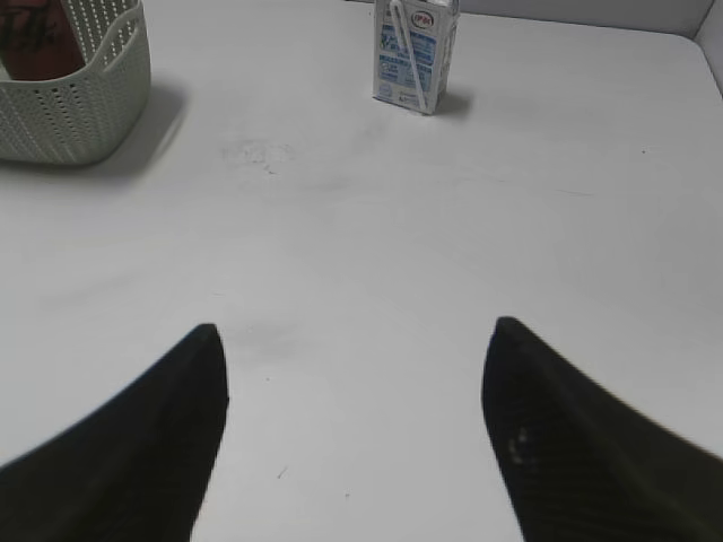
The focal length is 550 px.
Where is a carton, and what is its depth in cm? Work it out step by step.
Pixel: (430, 19)
Edge pixels: (375, 55), (450, 57)
Size in the image = sqrt((450 - 375)^2 + (57 - 55)^2) = 75 px
Real size ≈ 7.0 cm
Distance = focal length * real size / size in the image = 550 * 7.0 / 75 = 51.3 cm
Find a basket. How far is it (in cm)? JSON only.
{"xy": [69, 121], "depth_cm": 41.8}
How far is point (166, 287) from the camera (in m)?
0.41
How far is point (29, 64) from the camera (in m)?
0.46
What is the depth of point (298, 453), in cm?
33.2
